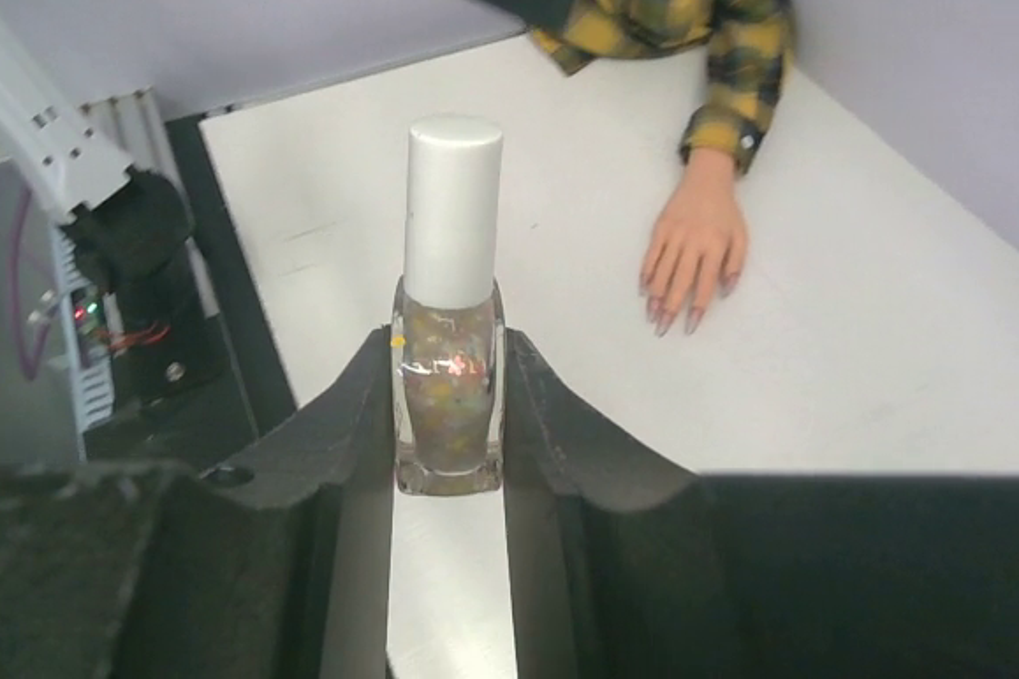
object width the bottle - 19 millimetres
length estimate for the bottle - 68 millimetres
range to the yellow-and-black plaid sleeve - 790 millimetres
